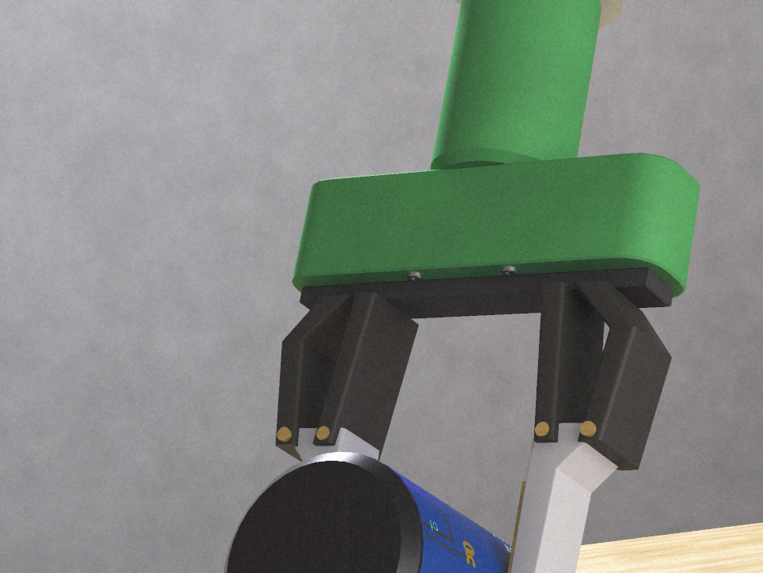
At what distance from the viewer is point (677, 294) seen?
2.510 feet

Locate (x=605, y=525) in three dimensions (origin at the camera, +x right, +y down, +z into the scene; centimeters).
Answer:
(31.4, 33.5, 354.9)

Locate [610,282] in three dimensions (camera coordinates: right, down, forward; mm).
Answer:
(68, -1, 754)

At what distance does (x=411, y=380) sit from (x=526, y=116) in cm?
261.6

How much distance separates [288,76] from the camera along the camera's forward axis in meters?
3.238

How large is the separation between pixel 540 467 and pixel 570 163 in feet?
0.315

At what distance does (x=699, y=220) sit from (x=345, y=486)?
2.819m

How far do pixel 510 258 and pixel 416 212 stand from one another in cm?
4.1

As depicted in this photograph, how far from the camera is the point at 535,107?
0.788 meters

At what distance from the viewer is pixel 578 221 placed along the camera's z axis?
0.759 metres

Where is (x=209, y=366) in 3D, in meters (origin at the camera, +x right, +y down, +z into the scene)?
(-0.224, 0.104, 3.293)

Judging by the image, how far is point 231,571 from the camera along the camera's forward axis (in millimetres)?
718

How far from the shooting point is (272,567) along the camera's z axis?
0.711 m

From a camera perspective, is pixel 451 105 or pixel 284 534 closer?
pixel 284 534

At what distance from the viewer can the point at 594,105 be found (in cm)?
339.3

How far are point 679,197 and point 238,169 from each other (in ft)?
8.218

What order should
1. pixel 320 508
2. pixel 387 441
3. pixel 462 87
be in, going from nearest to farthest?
pixel 320 508
pixel 462 87
pixel 387 441

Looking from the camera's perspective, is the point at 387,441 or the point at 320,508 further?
the point at 387,441

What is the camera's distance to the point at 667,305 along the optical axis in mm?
759

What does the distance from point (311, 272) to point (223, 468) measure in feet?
8.350

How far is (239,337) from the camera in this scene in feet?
10.820

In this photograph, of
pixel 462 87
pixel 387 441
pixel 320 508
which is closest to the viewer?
pixel 320 508

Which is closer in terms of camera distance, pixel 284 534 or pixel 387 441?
pixel 284 534
